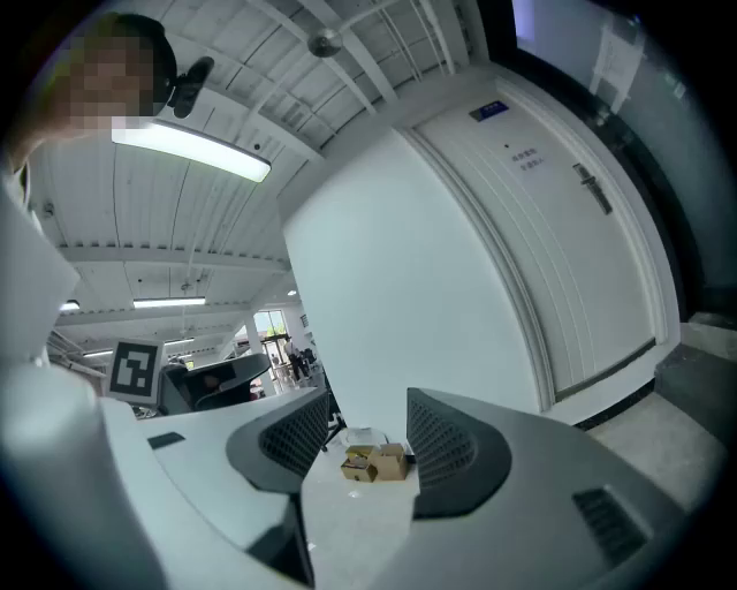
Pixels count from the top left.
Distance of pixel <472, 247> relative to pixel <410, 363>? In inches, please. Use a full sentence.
Measured in 3D, the distance from pixel <410, 363> to pixel <472, 247> is 33.2 inches.

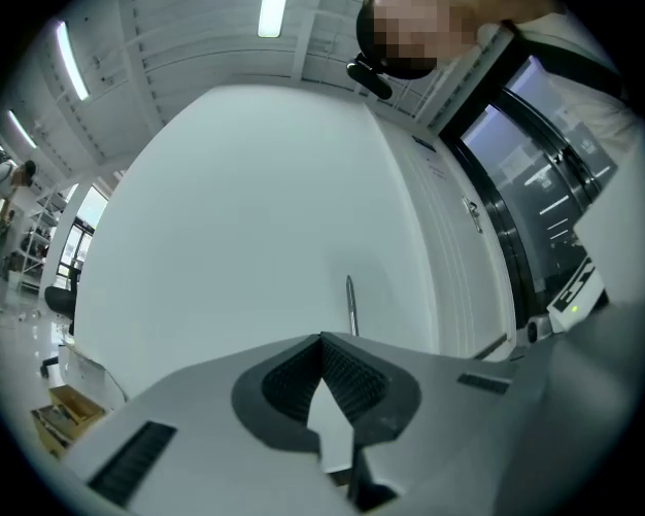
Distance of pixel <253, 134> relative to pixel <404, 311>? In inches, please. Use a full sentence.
Measured in 3D, the distance from pixel <404, 311> to pixel <253, 134> is 40.0 inches.

